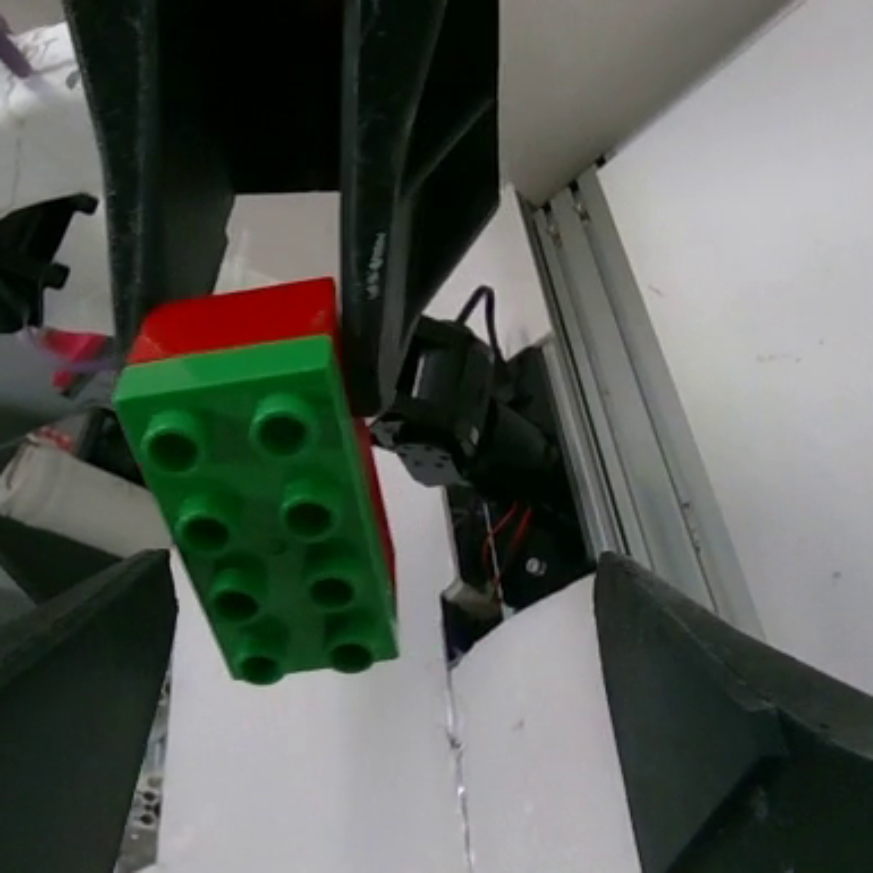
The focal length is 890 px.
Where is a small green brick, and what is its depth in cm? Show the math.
Position in the image: (243, 441)
Edge pixels: (175, 535), (367, 488)
Apparent span = √((367 − 175)² + (535 − 488)²) = 198 px
Actual span ≈ 2.9 cm
Depth = focal length × actual span / apparent span = 890 × 2.9 / 198 = 13.0 cm
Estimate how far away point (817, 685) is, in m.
0.09
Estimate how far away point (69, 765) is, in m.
0.11
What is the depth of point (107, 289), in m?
0.46
